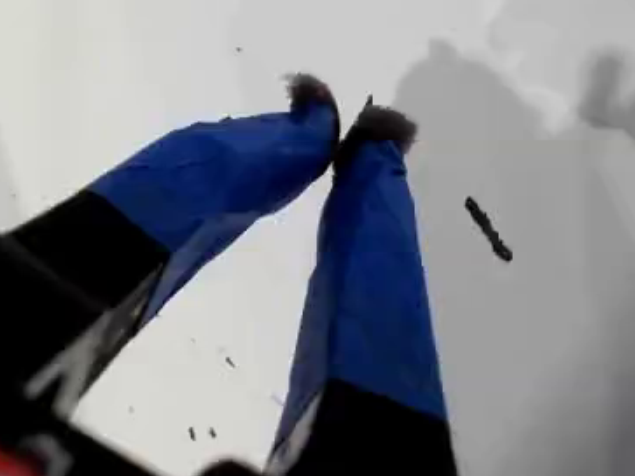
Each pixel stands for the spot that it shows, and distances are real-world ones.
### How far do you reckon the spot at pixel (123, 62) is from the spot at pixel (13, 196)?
2.8 inches

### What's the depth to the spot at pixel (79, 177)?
10.3 inches

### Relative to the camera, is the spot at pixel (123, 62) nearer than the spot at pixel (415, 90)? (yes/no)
No

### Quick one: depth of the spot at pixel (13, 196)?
11.2 inches

